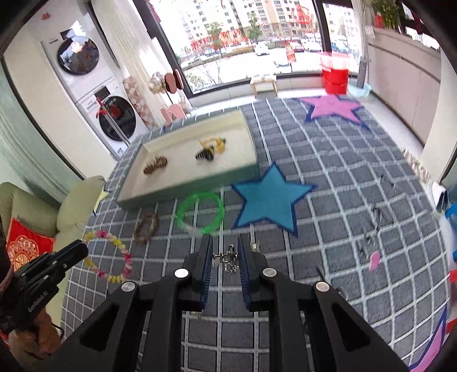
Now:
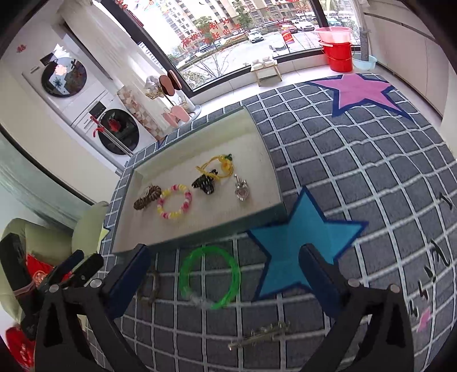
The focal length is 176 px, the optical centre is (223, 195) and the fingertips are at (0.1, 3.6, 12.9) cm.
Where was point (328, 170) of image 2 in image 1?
[292, 153]
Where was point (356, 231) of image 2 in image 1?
[308, 189]
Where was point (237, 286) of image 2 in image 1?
[221, 218]
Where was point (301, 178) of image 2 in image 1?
[272, 155]
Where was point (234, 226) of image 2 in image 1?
[221, 180]
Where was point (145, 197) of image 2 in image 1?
[154, 164]
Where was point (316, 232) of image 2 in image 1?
[279, 187]
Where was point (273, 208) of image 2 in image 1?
[250, 166]
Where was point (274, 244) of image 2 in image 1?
[249, 193]
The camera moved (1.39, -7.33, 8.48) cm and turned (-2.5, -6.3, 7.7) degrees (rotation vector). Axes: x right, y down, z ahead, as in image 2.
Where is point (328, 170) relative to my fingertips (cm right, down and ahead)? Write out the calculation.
Same point in image 1: (292, 153)
Lens distortion: too large to triangulate
Estimated depth ≈ 18.4 cm
Right of the camera ≈ 12.6 cm
Down from the camera ≈ -3.0 cm
Offset = (right, down, depth) − fingertips = (12.6, -3.0, 18.4) − (0.1, 3.6, 12.9) = (12.5, -6.6, 5.5) cm
If I closed now, would that point be between the fingertips? no
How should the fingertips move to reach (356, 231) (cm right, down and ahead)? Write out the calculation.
Same point in image 1: (308, 189)
Lens distortion: too large to triangulate
Estimated depth ≈ 13.5 cm
Right of the camera ≈ 13.1 cm
Down from the camera ≈ 3.6 cm
Offset = (right, down, depth) − fingertips = (13.1, 3.6, 13.5) − (0.1, 3.6, 12.9) = (13.0, 0.0, 0.6) cm
If I closed now, would that point be between the fingertips? no
